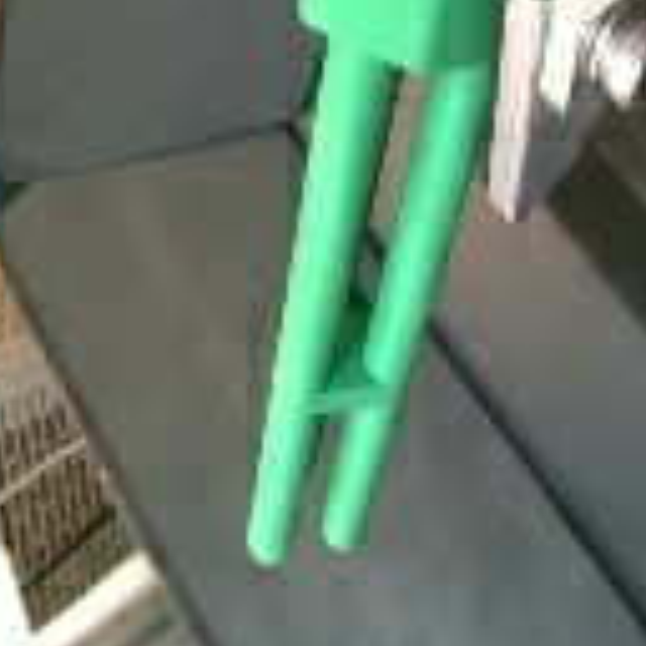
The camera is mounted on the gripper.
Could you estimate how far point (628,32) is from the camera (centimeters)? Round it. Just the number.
10
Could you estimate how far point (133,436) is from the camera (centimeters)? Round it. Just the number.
54
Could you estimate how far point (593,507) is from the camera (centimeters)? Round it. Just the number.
48
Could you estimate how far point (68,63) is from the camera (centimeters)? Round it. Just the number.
55
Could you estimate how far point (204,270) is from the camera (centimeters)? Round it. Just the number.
56
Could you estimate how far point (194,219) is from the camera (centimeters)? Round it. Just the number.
57
